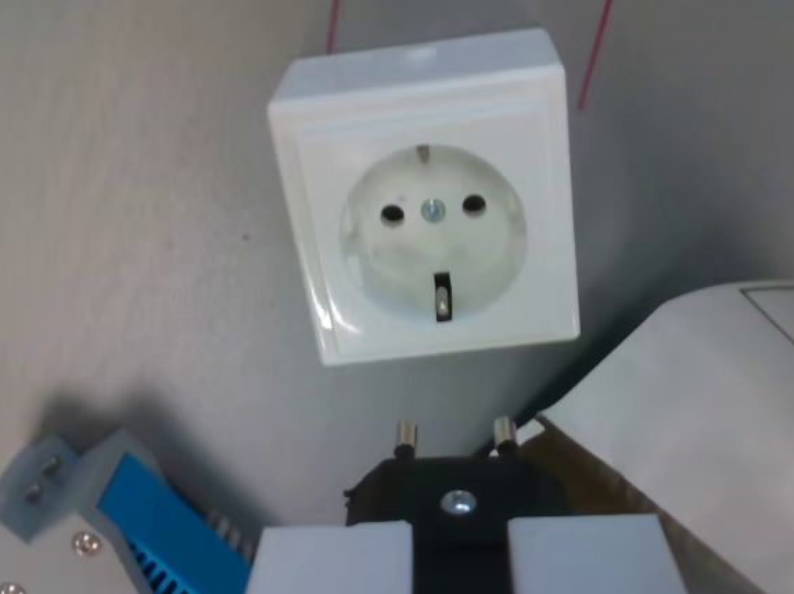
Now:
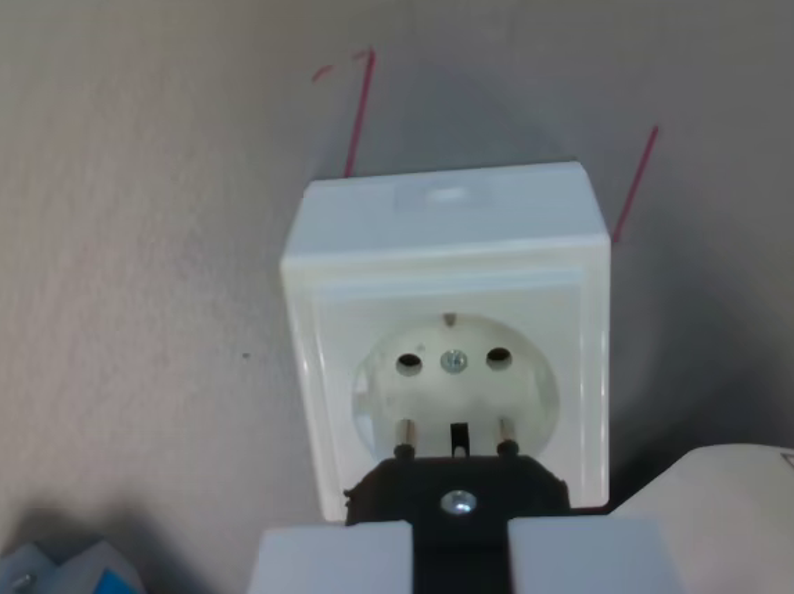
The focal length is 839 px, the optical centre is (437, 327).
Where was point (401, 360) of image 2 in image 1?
[384, 213]
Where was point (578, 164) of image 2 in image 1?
[542, 28]
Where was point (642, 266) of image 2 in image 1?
[609, 131]
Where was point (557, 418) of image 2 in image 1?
[527, 248]
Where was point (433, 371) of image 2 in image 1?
[414, 222]
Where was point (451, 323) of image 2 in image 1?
[425, 160]
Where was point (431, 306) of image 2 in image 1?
[406, 138]
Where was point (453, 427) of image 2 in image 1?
[436, 276]
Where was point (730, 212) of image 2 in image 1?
[688, 73]
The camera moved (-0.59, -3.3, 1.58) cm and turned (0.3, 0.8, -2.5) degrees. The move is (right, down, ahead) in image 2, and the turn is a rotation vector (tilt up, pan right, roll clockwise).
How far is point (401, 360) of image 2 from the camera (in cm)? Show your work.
Same point in image 1: (384, 213)
Lens distortion: small
With the camera's turn undone = (384, 213) rotated by (-0.3, -0.8, 2.5) degrees = (377, 215)
Parallax in y = 215 - 360 = -145 px
Pixels from centre = 215 - 327 = -112 px
Depth = (focal length * move down - pixels from centre * move ahead) / parallax = (839 * (-3.3) - (-112) * 1.58) / (-145) = (-2768.7 - (-176.96)) / (-145) = -2591.74 / (-145) = 17.9 cm
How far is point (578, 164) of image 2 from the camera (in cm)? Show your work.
Same point in image 1: (542, 28)
Lens distortion: small
With the camera's turn undone = (542, 28) rotated by (-0.3, -0.8, 2.5) degrees = (543, 38)
Parallax in y = 38 - 164 = -126 px
Pixels from centre = 38 - 327 = -289 px
Depth = (focal length * move down - pixels from centre * move ahead) / parallax = (839 * (-3.3) - (-289) * 1.58) / (-126) = (-2768.7 - (-456.62)) / (-126) = -2312.08 / (-126) = 18.3 cm
